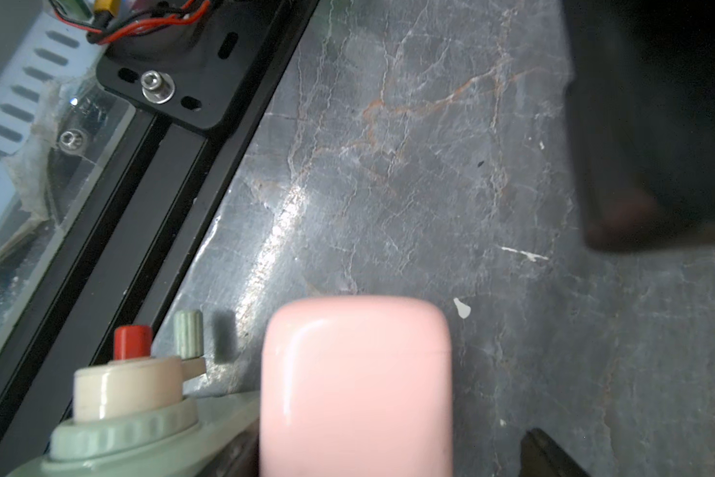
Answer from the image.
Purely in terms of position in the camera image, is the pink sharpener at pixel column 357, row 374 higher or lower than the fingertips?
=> Higher
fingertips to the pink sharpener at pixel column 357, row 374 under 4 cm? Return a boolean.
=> True
